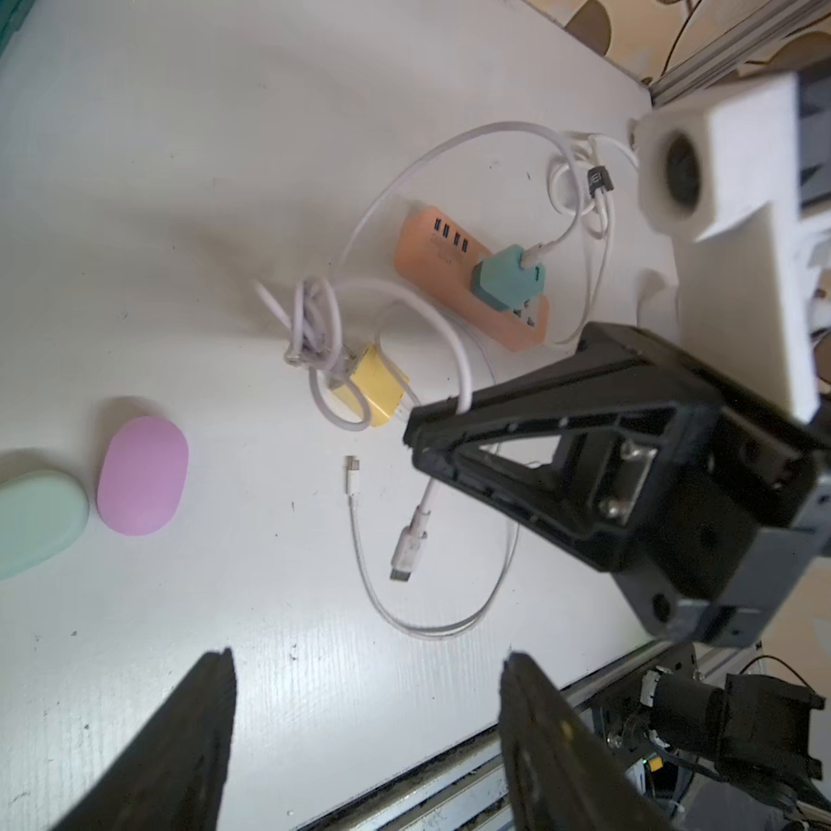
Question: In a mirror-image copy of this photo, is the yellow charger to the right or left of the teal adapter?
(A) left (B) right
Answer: B

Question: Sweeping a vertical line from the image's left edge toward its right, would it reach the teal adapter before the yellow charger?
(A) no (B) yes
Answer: A

